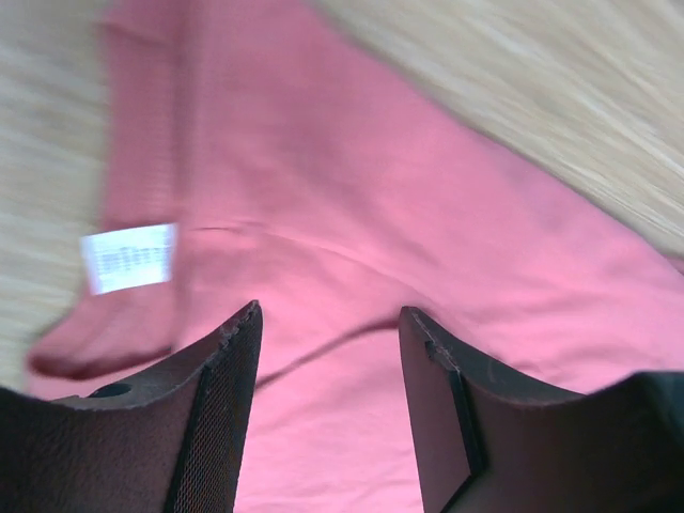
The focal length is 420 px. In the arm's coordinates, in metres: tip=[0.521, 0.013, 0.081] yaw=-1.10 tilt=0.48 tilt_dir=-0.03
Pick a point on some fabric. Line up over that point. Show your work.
Fabric: at (343, 203)
Where the gripper would land: (301, 236)
Error right in the image ≈ 0.020 m
Error up in the image ≈ 0.016 m
Image right, in the arm's axes = (cos(yaw), sin(yaw)) = (cos(-1.10), sin(-1.10)) = (0.454, -0.891)
Image up, in the arm's axes = (-sin(yaw), cos(yaw)) = (0.891, 0.454)
Move = error right × image right + error up × image up = 0.020 × (0.454, -0.891) + 0.016 × (0.891, 0.454) = (0.023, -0.011) m
New position = tip + move = (0.521, 0.013) + (0.023, -0.011) = (0.544, 0.002) m
Length of the move = √(0.023² + (-0.011)²) = 0.025 m
Lined up to begin with (within 0.02 m)? 0.025 ≥ 0.02, so no
